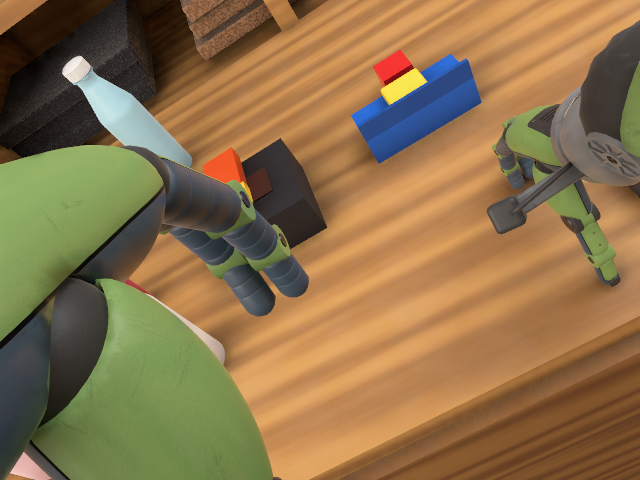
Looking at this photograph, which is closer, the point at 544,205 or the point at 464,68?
the point at 544,205

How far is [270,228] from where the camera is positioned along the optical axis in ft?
0.655

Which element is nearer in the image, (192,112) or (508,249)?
(508,249)

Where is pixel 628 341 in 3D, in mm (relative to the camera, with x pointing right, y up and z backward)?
(259, -85, -447)

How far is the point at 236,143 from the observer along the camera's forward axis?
822mm

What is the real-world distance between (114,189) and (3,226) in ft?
0.090

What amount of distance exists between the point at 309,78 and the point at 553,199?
0.516 meters

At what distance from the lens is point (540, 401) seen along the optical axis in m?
0.455

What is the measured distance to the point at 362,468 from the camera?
491mm

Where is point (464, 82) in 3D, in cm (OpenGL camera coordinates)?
(16.4, 17.9, -60.5)

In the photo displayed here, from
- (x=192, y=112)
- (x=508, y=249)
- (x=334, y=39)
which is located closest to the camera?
(x=508, y=249)

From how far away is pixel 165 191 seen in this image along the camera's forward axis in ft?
0.424

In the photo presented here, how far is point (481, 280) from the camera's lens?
50.6 centimetres

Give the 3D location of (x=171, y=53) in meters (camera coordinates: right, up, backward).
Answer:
(-0.340, 0.428, -1.222)

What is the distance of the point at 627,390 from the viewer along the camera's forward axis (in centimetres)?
49.5

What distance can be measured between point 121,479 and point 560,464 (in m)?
0.651

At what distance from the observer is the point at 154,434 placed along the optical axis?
3.05 inches

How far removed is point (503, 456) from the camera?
0.532 m

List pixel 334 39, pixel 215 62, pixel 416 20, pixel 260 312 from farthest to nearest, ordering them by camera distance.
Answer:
pixel 215 62
pixel 334 39
pixel 416 20
pixel 260 312

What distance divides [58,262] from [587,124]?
0.835 ft

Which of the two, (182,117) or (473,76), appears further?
(182,117)

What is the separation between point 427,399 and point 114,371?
42.9 cm

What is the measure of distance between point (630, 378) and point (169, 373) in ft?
1.663
